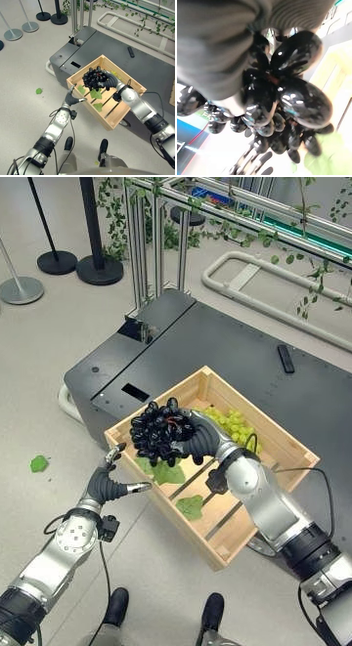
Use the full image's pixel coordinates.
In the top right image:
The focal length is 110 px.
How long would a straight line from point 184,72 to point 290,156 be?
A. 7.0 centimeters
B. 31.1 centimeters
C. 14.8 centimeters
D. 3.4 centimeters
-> C
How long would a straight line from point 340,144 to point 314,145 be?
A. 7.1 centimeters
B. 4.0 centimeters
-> A
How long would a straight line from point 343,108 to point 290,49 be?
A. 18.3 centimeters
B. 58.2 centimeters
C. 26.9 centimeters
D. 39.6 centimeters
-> D
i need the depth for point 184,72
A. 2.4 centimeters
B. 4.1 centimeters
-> B
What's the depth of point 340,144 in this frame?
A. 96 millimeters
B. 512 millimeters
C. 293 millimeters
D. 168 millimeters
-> D
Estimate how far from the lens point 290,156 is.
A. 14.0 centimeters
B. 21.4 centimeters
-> A
